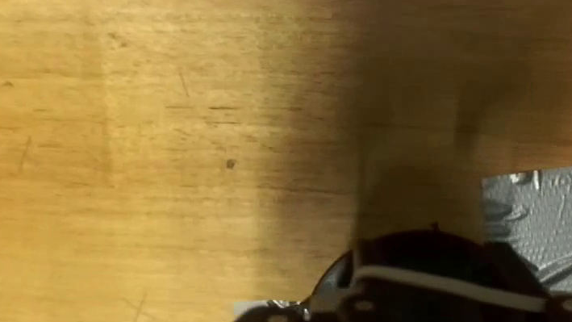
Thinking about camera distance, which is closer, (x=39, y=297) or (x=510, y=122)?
(x=510, y=122)

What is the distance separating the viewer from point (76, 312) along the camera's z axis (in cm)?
28.9

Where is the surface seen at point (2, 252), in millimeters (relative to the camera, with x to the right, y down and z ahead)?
(-132, 43, 286)

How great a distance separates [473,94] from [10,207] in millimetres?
213

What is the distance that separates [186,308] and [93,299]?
4.5 centimetres

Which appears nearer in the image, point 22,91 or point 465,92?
point 465,92

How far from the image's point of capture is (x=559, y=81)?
0.238 meters

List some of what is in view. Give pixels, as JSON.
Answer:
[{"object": "rubber band", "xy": [449, 286]}]

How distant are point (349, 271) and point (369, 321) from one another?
0.146 m

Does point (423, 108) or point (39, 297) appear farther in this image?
point (39, 297)

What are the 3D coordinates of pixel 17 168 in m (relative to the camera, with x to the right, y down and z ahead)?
(-0.120, 0.004, 0.276)

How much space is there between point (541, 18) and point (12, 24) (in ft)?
0.718

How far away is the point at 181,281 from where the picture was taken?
27.8 centimetres

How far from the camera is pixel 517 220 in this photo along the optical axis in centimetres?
25.1

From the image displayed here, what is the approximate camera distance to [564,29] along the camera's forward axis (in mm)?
234

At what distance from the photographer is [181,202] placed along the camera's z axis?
0.270 meters

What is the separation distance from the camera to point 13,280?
0.289 m

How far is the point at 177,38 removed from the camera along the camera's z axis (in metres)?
0.255
